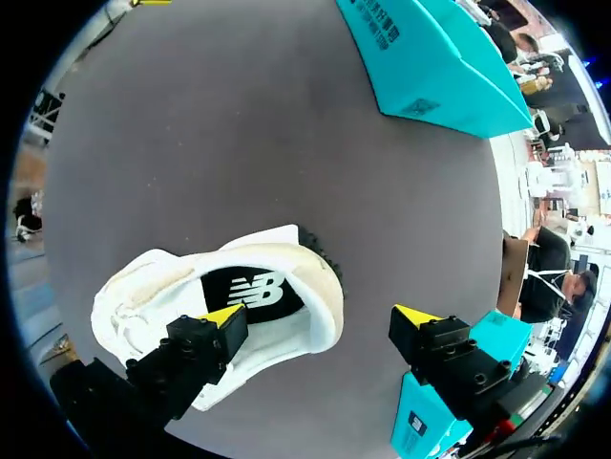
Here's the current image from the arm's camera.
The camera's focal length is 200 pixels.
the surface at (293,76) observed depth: 0.189 meters
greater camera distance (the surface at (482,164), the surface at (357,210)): the surface at (482,164)
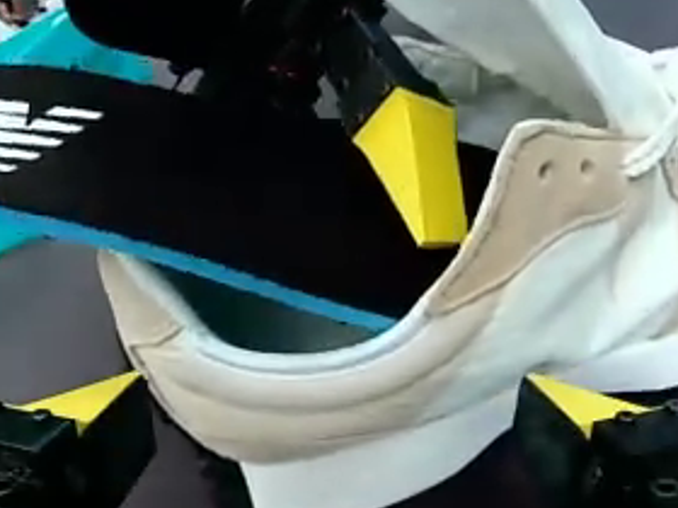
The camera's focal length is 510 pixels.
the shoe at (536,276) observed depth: 0.110 meters
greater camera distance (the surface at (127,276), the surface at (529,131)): the surface at (127,276)
